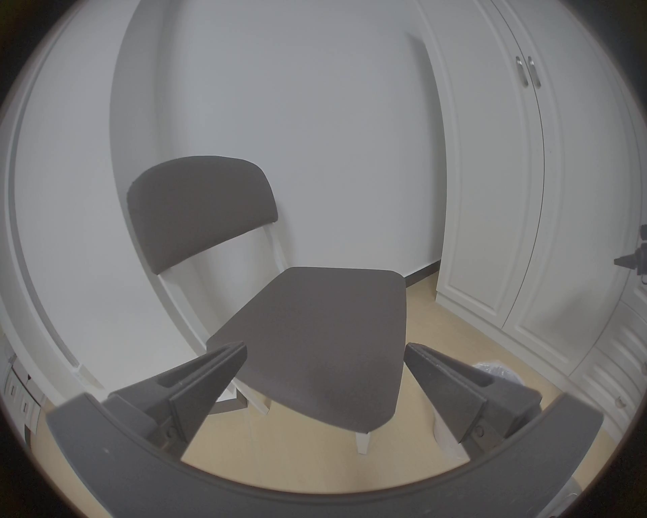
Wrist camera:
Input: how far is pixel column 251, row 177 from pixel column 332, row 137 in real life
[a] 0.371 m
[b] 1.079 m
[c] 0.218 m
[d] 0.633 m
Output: [a] 0.371 m
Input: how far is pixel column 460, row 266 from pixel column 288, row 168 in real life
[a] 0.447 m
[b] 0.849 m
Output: [b] 0.849 m
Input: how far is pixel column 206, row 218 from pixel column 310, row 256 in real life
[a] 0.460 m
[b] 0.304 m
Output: [a] 0.460 m
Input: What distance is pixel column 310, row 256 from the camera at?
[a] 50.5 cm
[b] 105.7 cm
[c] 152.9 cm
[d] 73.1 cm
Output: [d] 73.1 cm
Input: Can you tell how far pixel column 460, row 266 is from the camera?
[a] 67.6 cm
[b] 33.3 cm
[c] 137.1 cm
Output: [a] 67.6 cm
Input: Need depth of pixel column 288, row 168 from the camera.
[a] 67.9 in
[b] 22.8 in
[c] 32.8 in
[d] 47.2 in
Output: [b] 22.8 in
